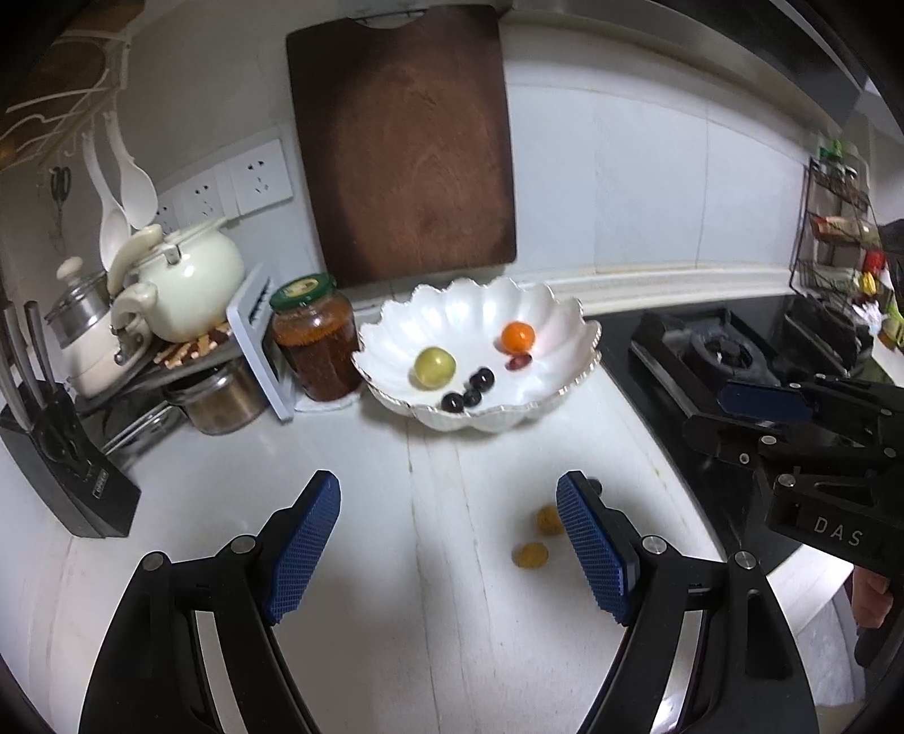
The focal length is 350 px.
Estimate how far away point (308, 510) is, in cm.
8.9
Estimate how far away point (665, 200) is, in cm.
44.8
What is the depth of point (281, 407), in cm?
37.3
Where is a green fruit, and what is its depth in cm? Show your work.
Location: (434, 365)
Opposite edges: (419, 382), (449, 353)
Size in pixels = √((449 - 419)² + (382 - 353)²) = 42 px
True size ≈ 4.6 cm
Distance from the camera = focal length · true size / size in pixels = 350 · 4.6 / 42 = 38.3 cm
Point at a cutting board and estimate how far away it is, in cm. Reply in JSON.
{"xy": [400, 113], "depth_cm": 32.2}
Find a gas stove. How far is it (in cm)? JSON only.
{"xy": [673, 360], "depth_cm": 34.0}
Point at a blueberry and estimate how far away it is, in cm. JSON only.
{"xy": [481, 380], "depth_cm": 38.2}
